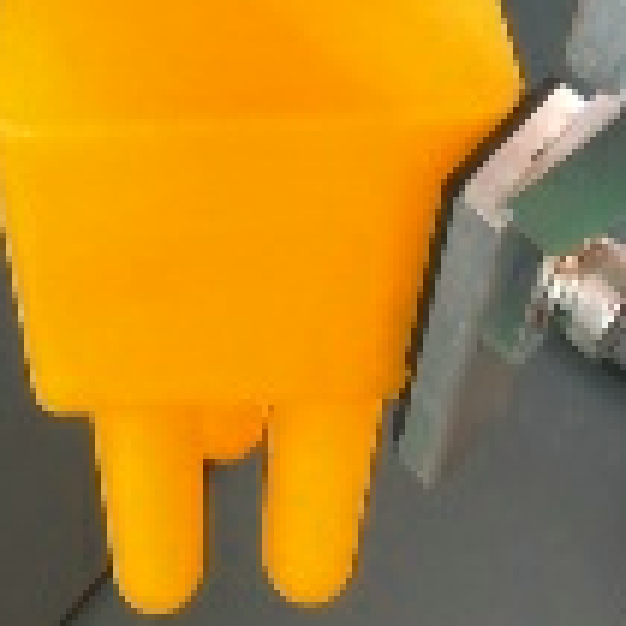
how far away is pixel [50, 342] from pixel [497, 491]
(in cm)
41.7 centimetres
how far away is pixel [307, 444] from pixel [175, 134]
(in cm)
5.8 centimetres
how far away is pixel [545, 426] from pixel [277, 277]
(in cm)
44.2 centimetres
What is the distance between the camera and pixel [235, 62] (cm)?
12.1 centimetres
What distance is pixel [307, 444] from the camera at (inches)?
6.3 inches
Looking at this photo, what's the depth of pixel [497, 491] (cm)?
51.7 centimetres
